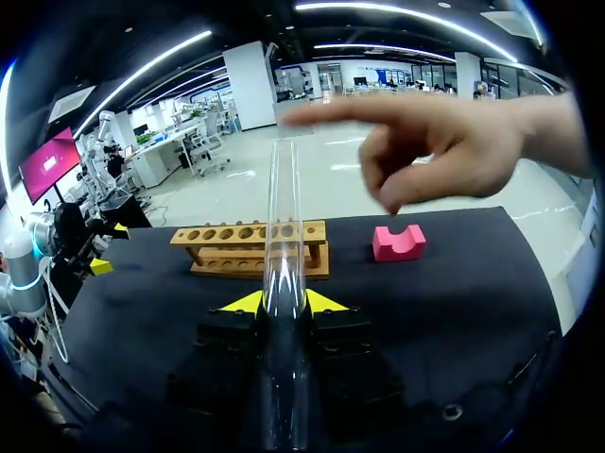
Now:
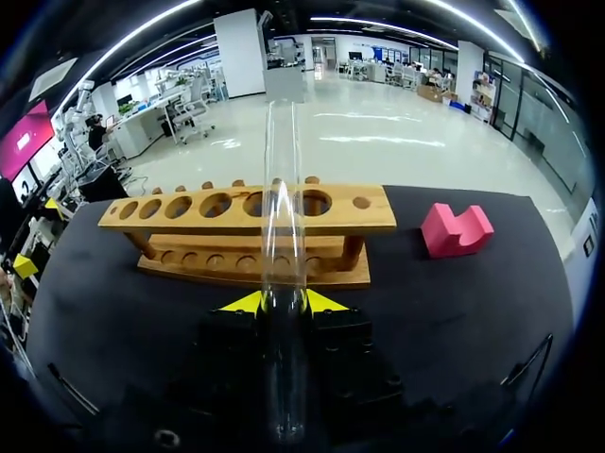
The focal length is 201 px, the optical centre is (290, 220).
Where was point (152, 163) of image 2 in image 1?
[172, 194]
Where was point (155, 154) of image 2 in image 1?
[174, 184]
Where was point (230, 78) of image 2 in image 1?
[242, 111]
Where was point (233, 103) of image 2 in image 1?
[246, 135]
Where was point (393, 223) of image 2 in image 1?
[324, 238]
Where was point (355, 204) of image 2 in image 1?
[308, 231]
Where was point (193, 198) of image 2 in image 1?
[233, 230]
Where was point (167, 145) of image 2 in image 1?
[185, 176]
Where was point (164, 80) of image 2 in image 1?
[179, 113]
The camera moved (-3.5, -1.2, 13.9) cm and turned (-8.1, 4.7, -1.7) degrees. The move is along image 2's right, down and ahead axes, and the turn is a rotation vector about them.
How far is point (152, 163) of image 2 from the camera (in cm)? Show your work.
Match in image 1: (172, 194)
Lens distortion: too large to triangulate
Depth ≈ 219.1 cm
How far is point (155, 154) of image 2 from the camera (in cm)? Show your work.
Match in image 1: (174, 184)
Lens distortion: too large to triangulate
Depth ≈ 240.6 cm
